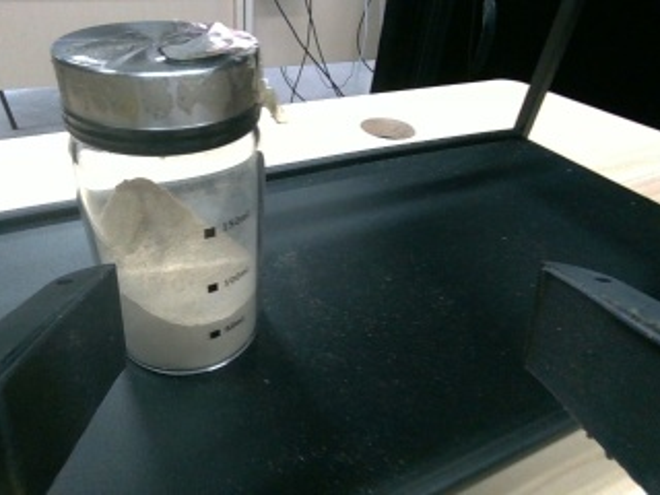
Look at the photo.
Estimate the distance from the camera to the point at (493, 372). Answer in a sentence.
Answer: It's roughly 19.4 centimetres from the lens.
Distance from camera: which is greater, the point at (17, 50) or the point at (188, 444)? Answer in a sentence.
Answer: That's the point at (17, 50).
I'm trying to figure out if the point at (502, 93) or the point at (351, 44) is closer to the camera. Which? Answer in a sentence.
Answer: The point at (502, 93) is closer.
Could you work out the distance between the point at (17, 50) and the point at (128, 298)? Tell me briefly.
Answer: Estimated: 163.0 centimetres.
Could you estimate how far the point at (17, 77) is from the camera? Tell me briefly.
Answer: 137.0 centimetres, roughly.
For this image, determine the depth of the point at (128, 298). Tell me briefly.
Answer: Roughly 15.4 centimetres.
